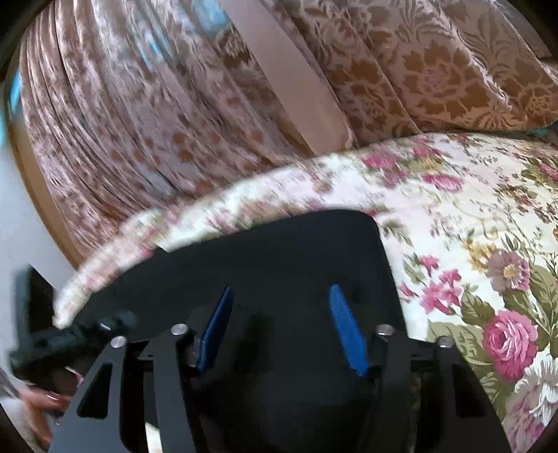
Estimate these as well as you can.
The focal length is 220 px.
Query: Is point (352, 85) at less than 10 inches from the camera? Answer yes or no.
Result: no
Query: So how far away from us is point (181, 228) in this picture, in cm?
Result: That's 44.4 centimetres.
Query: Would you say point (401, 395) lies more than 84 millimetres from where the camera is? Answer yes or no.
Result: no
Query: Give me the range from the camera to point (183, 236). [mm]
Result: Close to 406 millimetres.
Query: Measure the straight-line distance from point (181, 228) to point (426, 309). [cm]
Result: Looks like 45.8 centimetres.
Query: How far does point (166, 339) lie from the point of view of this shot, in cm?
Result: Close to 6.6 centimetres.
